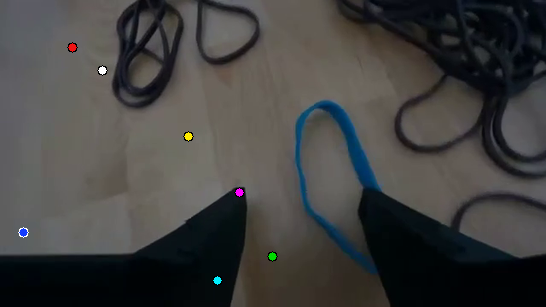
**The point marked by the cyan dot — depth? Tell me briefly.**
About 7.2 cm from the camera.

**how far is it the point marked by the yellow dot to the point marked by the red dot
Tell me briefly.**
Looks like 9.2 cm.

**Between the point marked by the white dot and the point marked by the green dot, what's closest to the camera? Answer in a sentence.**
That's the point marked by the green dot.

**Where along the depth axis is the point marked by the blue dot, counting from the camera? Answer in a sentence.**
The camera is 11.8 cm from the point marked by the blue dot.

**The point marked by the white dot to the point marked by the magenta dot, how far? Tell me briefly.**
Close to 10.4 cm.

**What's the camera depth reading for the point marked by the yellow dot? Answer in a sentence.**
Its depth is about 12.4 cm.

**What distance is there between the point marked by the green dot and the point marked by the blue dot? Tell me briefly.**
Estimated: 10.8 cm.

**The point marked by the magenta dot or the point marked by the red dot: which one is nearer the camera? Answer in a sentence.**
That's the point marked by the magenta dot.

